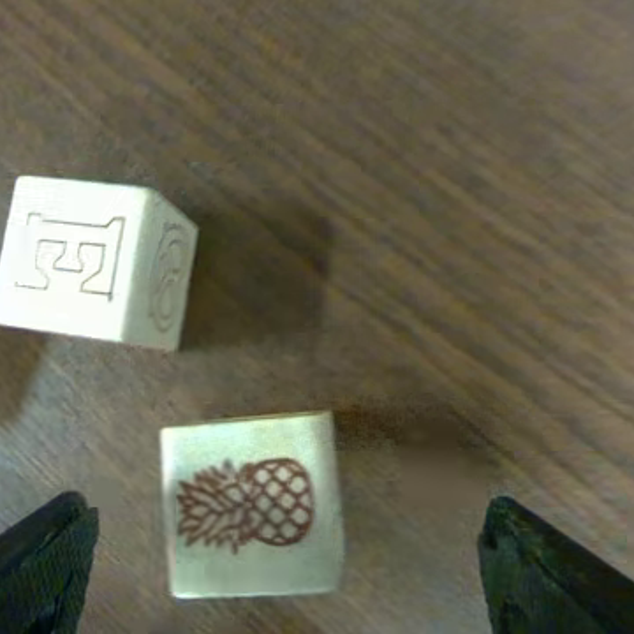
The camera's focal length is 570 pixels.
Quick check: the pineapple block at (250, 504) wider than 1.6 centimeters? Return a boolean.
True
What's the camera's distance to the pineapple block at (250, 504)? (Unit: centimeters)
Approx. 9.9 centimeters.
